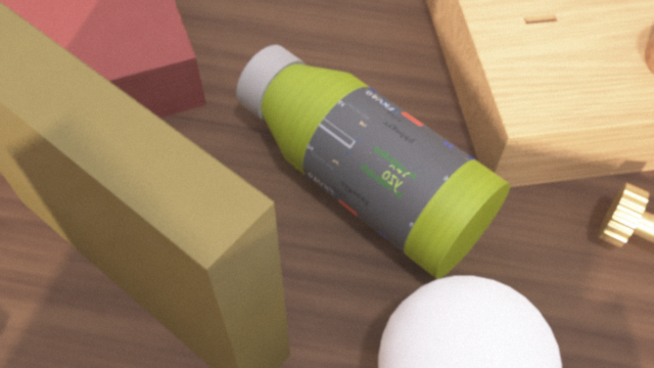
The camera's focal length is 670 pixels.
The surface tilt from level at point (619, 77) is 0°.
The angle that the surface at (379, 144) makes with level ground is 16°.
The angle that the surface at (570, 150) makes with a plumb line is 0°.
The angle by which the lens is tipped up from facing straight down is 33°.
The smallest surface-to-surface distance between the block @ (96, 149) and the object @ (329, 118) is 0.05 m.
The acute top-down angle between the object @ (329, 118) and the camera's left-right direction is 43°.
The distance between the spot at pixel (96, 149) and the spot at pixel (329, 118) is 0.11 m.
